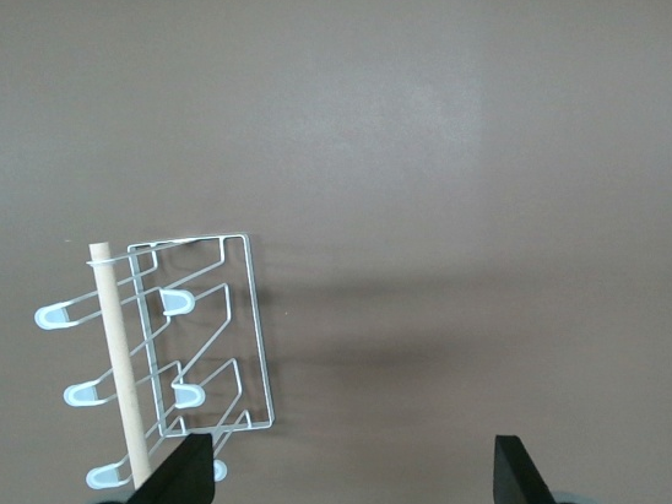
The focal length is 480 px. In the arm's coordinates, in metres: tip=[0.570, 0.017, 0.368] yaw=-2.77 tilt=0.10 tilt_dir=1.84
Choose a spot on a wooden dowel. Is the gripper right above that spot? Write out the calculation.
Wooden dowel: pixel (101, 250)
Where the gripper would land: (380, 258)
Gap right in the picture ≈ -0.209 m
Gap up in the picture ≈ 0.039 m
Picture right, in the arm's axes = (cos(yaw), sin(yaw)) = (cos(-2.77), sin(-2.77)) = (-0.932, -0.363)
Picture up, in the arm's axes = (-sin(yaw), cos(yaw)) = (0.363, -0.932)
Move = gap right × picture right + gap up × picture up = -0.209 × (-0.932, -0.363) + 0.039 × (0.363, -0.932) = (0.209, 0.040) m
Target = tip + move = (0.570, 0.017) + (0.209, 0.040) = (0.779, 0.057) m
Length of the move = √(0.209² + 0.040²) = 0.213 m
Lined up (within 0.02 m)? 0.213 ≥ 0.02, so no
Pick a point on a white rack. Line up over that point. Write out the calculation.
White rack: pixel (179, 397)
Where the gripper would land: (380, 258)
Gap right in the picture ≈ -0.165 m
Gap up in the picture ≈ -0.086 m
Picture right, in the arm's axes = (cos(yaw), sin(yaw)) = (cos(-2.77), sin(-2.77)) = (-0.932, -0.363)
Picture up, in the arm's axes = (-sin(yaw), cos(yaw)) = (0.363, -0.932)
Move = gap right × picture right + gap up × picture up = -0.165 × (-0.932, -0.363) + (-0.086) × (0.363, -0.932) = (0.123, 0.140) m
Target = tip + move = (0.570, 0.017) + (0.123, 0.140) = (0.693, 0.157) m
Length of the move = √(0.123² + 0.140²) = 0.186 m
Lined up already (within 0.02 m)? 0.186 ≥ 0.02, so no
